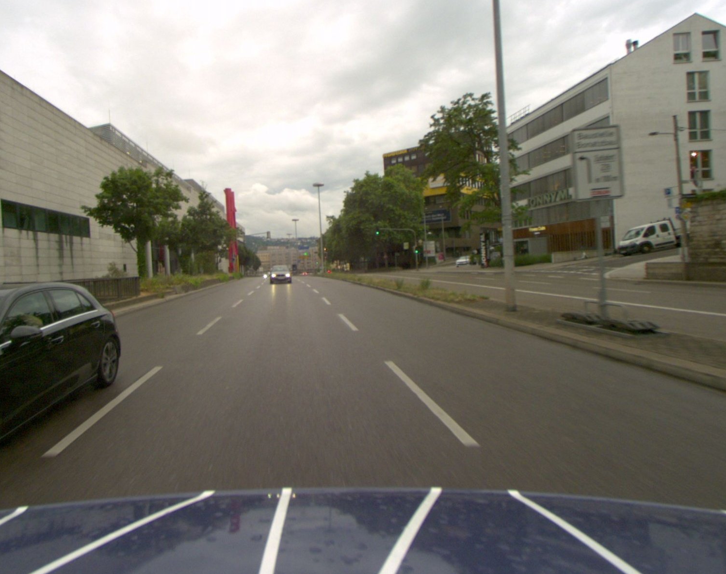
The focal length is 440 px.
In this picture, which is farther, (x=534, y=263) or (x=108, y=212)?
(x=534, y=263)

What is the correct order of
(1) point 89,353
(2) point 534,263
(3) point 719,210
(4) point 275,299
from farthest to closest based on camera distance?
1. (2) point 534,263
2. (3) point 719,210
3. (4) point 275,299
4. (1) point 89,353

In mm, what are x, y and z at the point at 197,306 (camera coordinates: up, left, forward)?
(-771, 6502, 16198)

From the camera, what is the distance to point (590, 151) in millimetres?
8169

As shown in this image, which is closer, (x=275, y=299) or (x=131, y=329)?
(x=131, y=329)

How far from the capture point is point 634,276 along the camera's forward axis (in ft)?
76.7

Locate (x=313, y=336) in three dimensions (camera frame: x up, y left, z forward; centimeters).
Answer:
(-102, 111, 906)

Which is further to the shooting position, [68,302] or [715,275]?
[715,275]

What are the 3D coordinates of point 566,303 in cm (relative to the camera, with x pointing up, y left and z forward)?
(-42, -560, 1394)

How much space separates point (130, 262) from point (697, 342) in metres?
40.4

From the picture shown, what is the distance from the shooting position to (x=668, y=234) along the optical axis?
36.7m

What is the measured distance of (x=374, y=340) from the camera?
28.8 ft

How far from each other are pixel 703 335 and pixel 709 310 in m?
3.76

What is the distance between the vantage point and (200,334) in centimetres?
997

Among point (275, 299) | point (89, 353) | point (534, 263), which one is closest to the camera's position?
point (89, 353)

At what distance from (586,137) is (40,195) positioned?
27.5m

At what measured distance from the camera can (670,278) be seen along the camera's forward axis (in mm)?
21244

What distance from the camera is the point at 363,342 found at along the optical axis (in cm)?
849

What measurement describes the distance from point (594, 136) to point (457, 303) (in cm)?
558

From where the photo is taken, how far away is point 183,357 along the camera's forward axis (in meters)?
7.50

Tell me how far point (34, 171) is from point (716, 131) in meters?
52.4

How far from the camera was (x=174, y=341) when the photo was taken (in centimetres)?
910

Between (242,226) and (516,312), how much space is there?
5973cm
